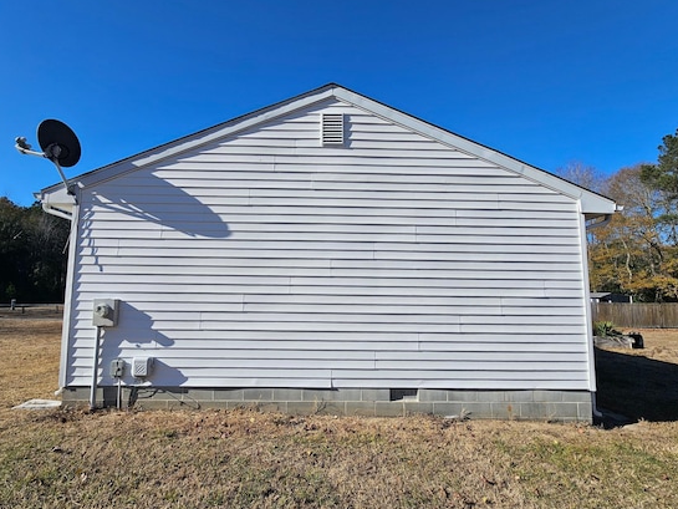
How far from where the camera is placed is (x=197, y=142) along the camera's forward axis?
17.8 feet

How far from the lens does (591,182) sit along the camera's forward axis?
31.0 metres

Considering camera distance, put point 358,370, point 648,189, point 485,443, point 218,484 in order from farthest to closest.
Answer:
point 648,189 > point 358,370 > point 485,443 > point 218,484

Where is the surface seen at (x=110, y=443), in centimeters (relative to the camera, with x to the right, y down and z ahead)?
(-233, 192, 397)

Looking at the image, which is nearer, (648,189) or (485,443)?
(485,443)

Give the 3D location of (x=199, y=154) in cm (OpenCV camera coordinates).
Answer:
(-191, -136, 546)

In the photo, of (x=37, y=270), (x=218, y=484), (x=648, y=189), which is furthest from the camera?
(x=37, y=270)

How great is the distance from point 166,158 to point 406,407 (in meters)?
4.56

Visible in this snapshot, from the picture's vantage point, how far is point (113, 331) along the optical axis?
505 cm

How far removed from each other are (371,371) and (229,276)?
2214mm

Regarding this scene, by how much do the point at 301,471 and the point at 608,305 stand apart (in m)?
25.6

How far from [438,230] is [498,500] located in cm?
319

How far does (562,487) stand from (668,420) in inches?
131

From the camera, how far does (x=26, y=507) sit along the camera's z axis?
283 cm

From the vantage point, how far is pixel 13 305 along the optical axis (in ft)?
79.1

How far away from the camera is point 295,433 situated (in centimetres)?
448

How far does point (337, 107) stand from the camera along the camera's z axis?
5715mm

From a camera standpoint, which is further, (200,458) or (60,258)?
(60,258)

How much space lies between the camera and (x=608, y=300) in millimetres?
32601

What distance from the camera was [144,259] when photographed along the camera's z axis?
520 centimetres

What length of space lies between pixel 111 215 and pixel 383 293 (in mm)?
3749

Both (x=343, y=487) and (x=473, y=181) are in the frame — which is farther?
(x=473, y=181)

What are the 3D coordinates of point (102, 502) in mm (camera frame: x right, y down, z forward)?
(-1804, 1887, 2967)
